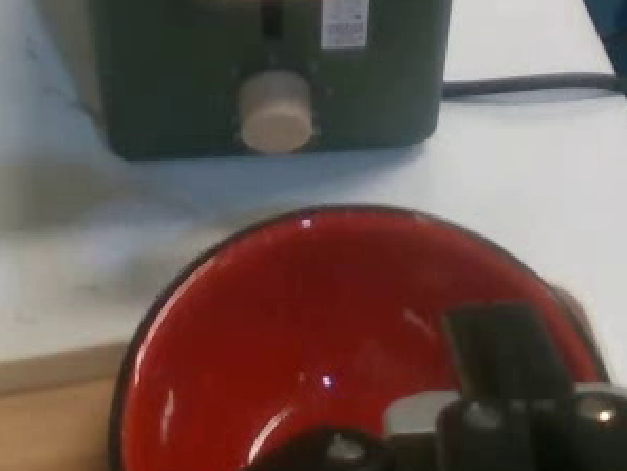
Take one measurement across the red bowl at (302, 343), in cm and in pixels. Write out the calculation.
Physical span ≈ 14.5 cm
Edge pixels: (113, 408), (529, 268)
Span in pixels = √((529 - 113)² + (408 - 268)²) = 439 px
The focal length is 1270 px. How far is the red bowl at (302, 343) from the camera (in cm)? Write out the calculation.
Distance from the camera = focal length × physical span / span in pixels = 1270 × 14.5 / 439 = 41.9 cm
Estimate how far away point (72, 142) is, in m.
0.528
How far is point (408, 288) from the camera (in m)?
0.441
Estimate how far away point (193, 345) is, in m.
0.420
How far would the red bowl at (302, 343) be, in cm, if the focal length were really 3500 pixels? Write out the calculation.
Distance from the camera = focal length × physical span / span in pixels = 3500 × 14.5 / 439 = 115.6 cm
